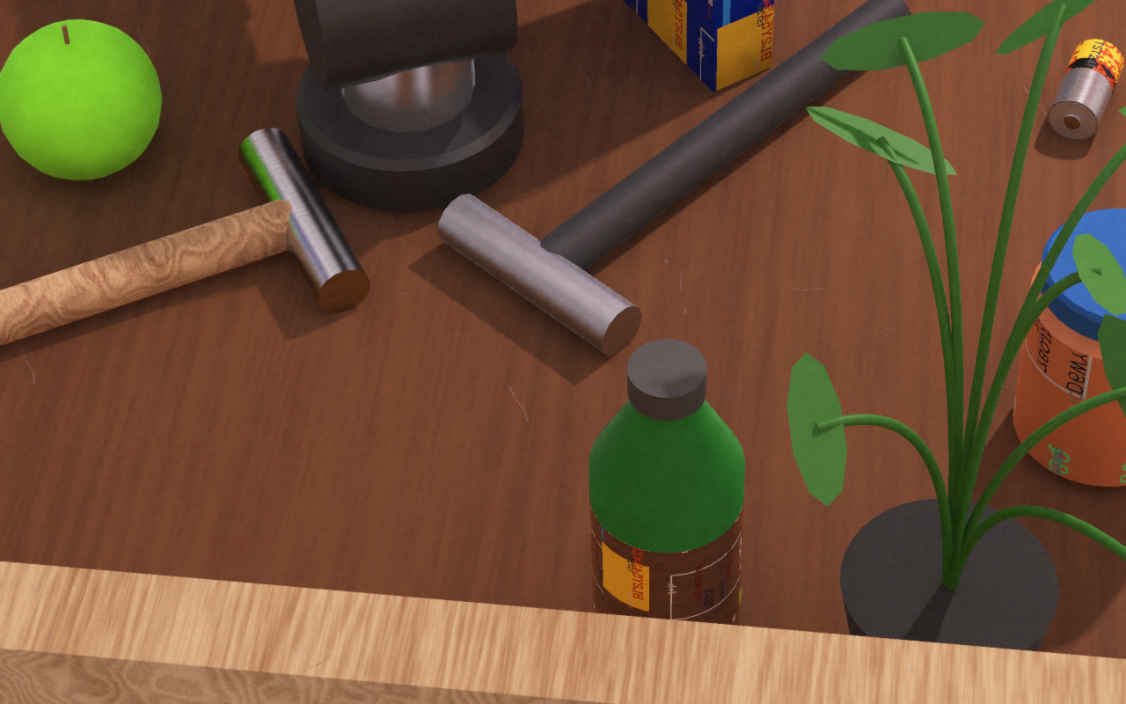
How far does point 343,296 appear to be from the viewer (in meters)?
1.287

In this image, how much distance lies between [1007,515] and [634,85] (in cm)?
46.6

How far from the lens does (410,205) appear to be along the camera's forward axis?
1332 millimetres

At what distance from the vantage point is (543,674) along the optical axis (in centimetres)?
49.6

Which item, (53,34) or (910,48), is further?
(53,34)

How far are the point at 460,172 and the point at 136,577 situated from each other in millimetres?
822

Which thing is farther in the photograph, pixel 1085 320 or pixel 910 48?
pixel 1085 320

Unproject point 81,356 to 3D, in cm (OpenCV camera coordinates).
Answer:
(-22.6, 0.2, 127.9)

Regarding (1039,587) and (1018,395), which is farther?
(1018,395)

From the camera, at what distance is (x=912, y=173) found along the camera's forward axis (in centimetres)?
134.9

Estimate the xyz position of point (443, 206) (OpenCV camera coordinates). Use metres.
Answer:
(-0.059, -0.071, 1.336)

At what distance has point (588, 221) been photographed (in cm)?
129.6

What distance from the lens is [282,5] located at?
4.760 ft

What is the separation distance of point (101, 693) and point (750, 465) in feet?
2.404

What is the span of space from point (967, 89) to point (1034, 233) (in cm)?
10.8

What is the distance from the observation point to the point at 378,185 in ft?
4.344

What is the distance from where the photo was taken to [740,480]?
105.2 centimetres
